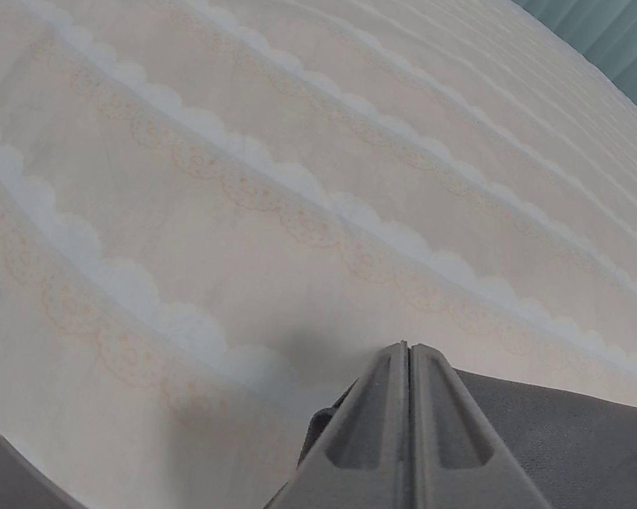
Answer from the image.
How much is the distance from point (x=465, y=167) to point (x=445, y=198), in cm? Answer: roughly 3.7 centimeters
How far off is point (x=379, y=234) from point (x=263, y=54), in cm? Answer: roughly 13.8 centimeters
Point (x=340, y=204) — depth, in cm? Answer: roughly 13.9 centimeters
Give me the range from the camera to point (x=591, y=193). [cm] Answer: roughly 20.8 centimeters
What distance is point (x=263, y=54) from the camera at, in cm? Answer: roughly 17.0 centimeters
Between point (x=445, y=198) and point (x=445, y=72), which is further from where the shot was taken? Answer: point (x=445, y=72)
